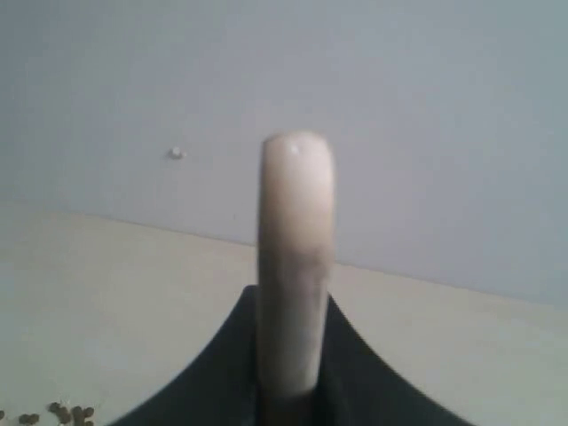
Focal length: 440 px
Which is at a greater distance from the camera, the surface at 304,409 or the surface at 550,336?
The surface at 550,336.
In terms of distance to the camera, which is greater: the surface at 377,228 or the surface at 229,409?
The surface at 377,228.
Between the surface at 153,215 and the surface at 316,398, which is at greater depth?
The surface at 153,215.
